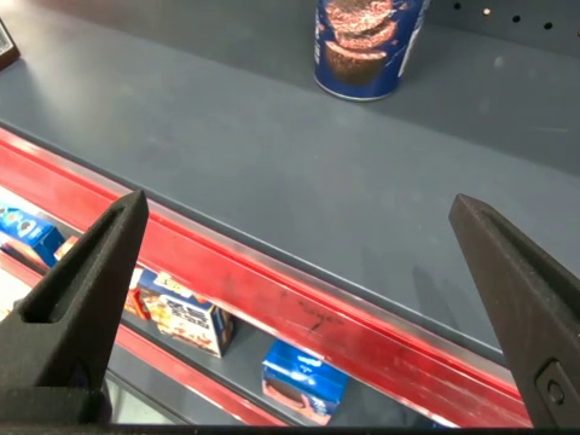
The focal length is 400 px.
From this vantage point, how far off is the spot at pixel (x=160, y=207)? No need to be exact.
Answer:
8 inches
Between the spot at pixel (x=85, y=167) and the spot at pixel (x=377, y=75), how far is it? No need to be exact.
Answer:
8 inches
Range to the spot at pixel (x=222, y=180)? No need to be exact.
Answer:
9 inches
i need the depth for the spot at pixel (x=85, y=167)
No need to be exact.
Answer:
9 inches
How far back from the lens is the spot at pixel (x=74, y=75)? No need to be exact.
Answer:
11 inches
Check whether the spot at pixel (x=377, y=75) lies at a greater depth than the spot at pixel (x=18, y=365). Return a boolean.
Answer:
true
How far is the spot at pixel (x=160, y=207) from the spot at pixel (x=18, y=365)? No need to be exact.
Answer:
6 inches
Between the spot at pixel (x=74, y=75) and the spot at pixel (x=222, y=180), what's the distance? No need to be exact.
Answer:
6 inches
